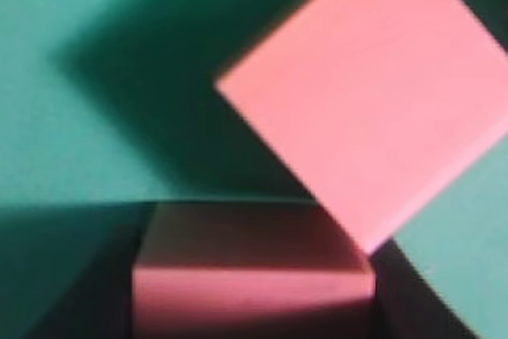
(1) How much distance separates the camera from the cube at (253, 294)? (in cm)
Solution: Roughly 9.6cm.
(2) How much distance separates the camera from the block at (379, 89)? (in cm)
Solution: Roughly 9.6cm.
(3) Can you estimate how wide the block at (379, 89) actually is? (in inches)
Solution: Roughly 1.2in.
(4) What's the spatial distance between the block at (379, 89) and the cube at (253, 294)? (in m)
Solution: Roughly 0.030m.
